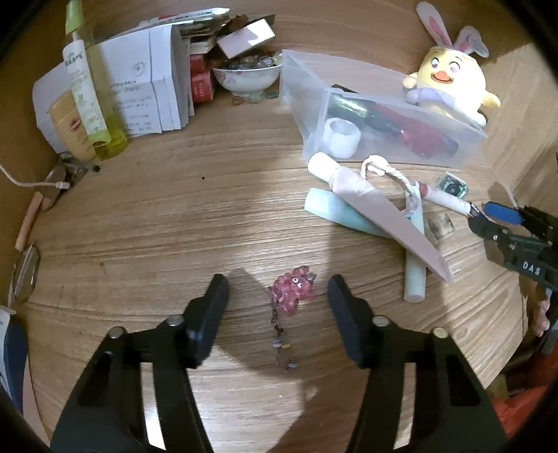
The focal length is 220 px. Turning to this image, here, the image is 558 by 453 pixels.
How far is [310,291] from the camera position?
12.8 cm

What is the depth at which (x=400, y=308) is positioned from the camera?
12.2cm

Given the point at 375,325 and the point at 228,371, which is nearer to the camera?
the point at 375,325

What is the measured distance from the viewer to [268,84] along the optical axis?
25.2 centimetres

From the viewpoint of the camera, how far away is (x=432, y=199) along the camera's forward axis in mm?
173

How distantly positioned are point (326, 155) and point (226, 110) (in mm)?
158

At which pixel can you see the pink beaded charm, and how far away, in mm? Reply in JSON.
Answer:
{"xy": [292, 289], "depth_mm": 125}

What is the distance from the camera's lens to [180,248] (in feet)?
0.454

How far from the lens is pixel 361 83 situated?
25.7 centimetres

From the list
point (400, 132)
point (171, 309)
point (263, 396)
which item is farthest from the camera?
point (400, 132)

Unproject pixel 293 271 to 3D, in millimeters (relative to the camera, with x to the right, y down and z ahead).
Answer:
(9, 29, 135)

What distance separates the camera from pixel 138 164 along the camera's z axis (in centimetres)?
18.6

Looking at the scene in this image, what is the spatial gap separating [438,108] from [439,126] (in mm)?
172

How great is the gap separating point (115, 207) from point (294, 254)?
0.540ft

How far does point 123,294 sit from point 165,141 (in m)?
0.172

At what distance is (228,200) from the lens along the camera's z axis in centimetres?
16.4

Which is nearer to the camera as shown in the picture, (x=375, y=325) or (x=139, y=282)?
(x=375, y=325)

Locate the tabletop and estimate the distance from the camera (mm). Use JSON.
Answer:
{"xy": [146, 223], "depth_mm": 148}

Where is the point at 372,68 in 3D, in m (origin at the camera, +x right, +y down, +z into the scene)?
(0.138, -0.235, 0.232)
